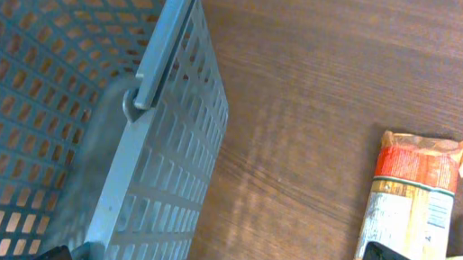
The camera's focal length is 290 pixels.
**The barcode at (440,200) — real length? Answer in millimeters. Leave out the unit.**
37

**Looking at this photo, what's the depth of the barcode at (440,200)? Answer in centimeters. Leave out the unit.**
32.8

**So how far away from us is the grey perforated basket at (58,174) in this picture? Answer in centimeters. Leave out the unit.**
44.5

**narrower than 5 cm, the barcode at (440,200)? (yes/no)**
Yes.

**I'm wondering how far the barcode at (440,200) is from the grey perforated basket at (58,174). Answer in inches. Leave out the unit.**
20.1

